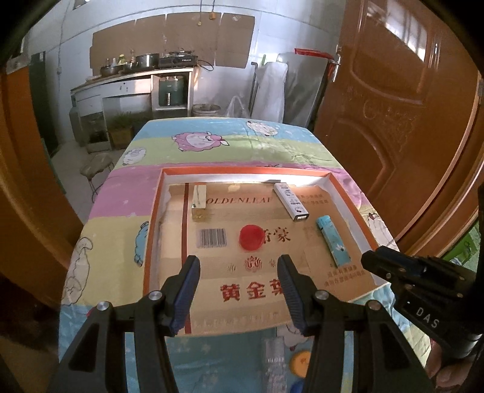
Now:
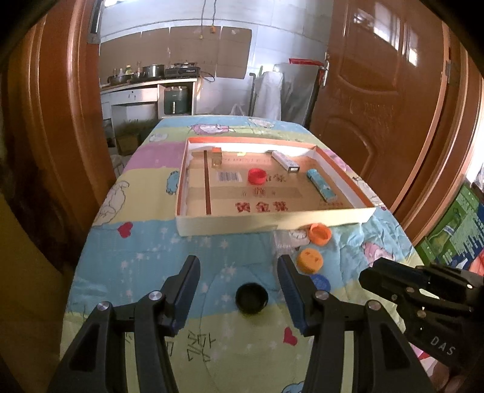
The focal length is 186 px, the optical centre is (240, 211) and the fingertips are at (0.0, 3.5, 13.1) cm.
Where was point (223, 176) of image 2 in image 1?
[206, 237]
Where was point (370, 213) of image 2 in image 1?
[386, 284]
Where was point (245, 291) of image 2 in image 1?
out of view
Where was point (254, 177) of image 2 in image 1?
[247, 239]
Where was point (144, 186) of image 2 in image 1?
[109, 248]
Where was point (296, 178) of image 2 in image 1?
[303, 231]
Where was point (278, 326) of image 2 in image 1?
out of view
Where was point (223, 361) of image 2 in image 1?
out of view
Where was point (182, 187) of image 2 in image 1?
[151, 258]
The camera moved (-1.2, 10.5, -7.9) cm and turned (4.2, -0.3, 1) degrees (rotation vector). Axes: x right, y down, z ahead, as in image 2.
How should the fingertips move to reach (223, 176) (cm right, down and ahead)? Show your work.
Same point in image 1: (206, 237)
Lens distortion: small
With the camera's turn undone = (206, 237) rotated by (-4.2, 0.3, -1) degrees = (207, 252)
Disparity in y = 252 - 176 = 76 px
Pixels from centre = 252 - 211 = 41 px
Depth = (focal length × move down - pixels from centre × move ahead) / disparity = (186 × 10.5 - 41 × (-7.9)) / 76 = (1953 - (-323.9)) / 76 = 2276.9 / 76 = 30.0 cm
Right of the camera = (x - centre x) × depth / focal length = (223 - 240) × 30.0 / 186 = -2.7 cm
Down from the camera = (y - centre y) × depth / focal length = (176 - 211) × 30.0 / 186 = -5.6 cm
From the fingertips = (right, down, depth) - fingertips = (-2.7, -5.6, 30.0) - (0.0, 3.5, 13.1) = (-2.7, -9.1, 16.9) cm
Would the fingertips close on that exact spot? no
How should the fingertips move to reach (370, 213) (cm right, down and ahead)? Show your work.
Same point in image 1: (386, 284)
Lens distortion: too large to triangulate
Depth by eye ≈ 25.0 cm
Right of the camera ≈ 21.3 cm
Down from the camera ≈ 0.4 cm
From the fingertips = (right, down, depth) - fingertips = (21.3, 0.4, 25.0) - (0.0, 3.5, 13.1) = (21.3, -3.1, 11.9) cm
Would the fingertips close on that exact spot? no
